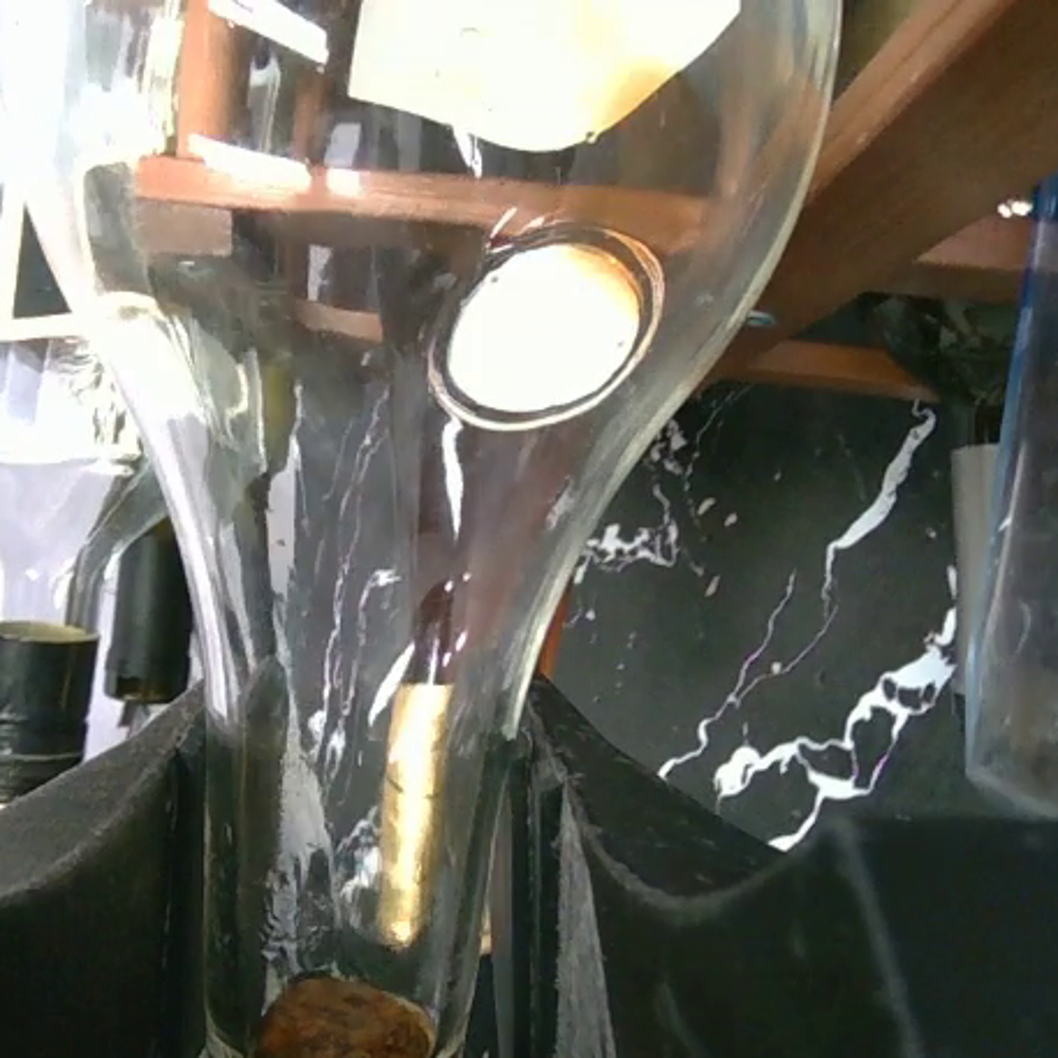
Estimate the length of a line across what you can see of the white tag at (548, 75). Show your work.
Physical span: about 2.7 cm
Opposite edges: (353, 75), (674, 75)
Span in pixels = 674 - 353 = 321 px
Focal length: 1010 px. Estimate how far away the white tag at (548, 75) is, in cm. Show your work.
Distance = focal length * physical span / span in pixels = 1010 * 2.7 / 321 = 8.5 cm
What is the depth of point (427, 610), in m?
0.103
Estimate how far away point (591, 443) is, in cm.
10.1
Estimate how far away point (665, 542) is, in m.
0.369
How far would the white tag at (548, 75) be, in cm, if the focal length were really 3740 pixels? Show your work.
Distance = focal length * physical span / span in pixels = 3740 * 2.7 / 321 = 31.5 cm
